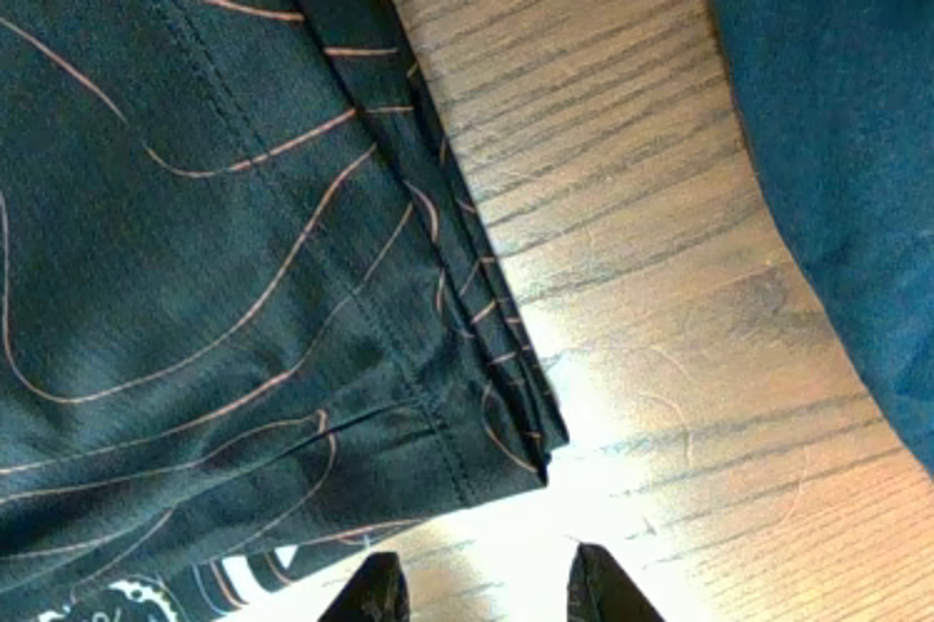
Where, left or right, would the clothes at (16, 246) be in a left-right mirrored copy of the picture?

Right.

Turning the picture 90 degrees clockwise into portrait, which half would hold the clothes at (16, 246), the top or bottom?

Top.

